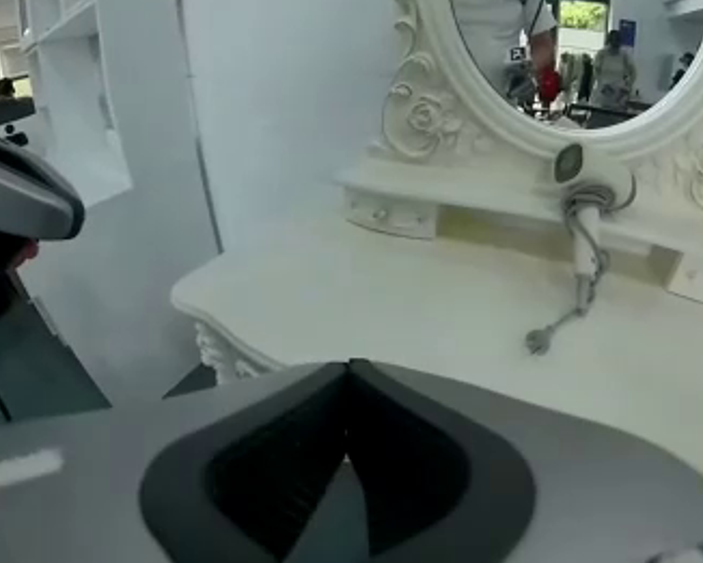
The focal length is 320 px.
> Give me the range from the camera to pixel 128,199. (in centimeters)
79.7
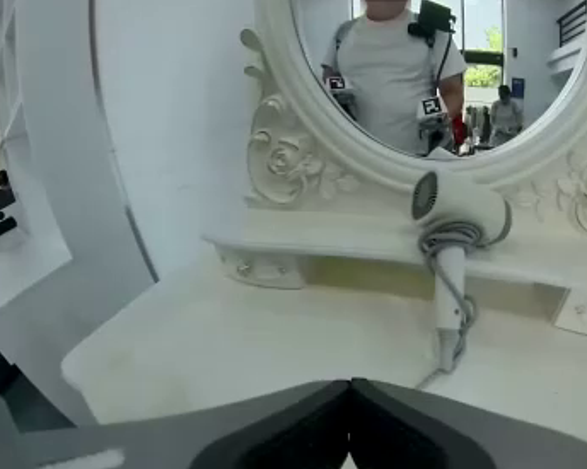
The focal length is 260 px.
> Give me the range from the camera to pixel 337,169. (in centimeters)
42.1
